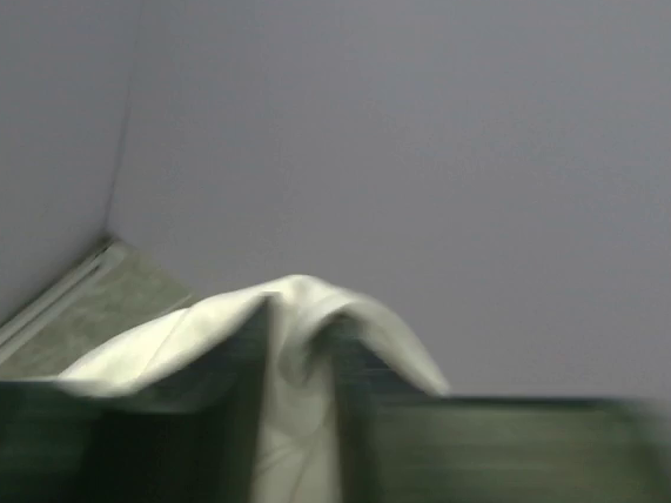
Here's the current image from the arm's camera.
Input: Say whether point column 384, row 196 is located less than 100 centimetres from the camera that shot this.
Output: yep
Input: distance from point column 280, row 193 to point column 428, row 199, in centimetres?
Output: ~17.4 centimetres
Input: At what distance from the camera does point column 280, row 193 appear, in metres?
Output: ~0.542 metres
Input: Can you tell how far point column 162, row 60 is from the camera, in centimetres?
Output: ~49.4 centimetres
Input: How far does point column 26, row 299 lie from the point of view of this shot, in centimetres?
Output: ~58.7 centimetres
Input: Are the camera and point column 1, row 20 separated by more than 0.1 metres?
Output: yep
